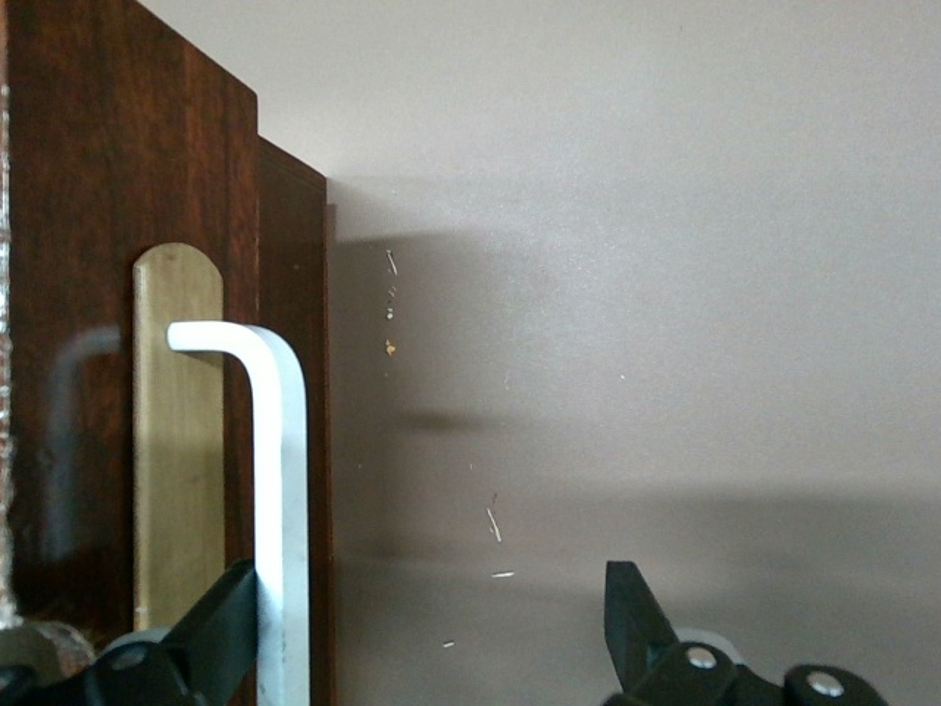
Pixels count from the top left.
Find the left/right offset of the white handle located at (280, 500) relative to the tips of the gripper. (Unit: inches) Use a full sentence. The horizontal offset in the image from the tool tip to the white handle located at (280, 500) is 1.5 in left.
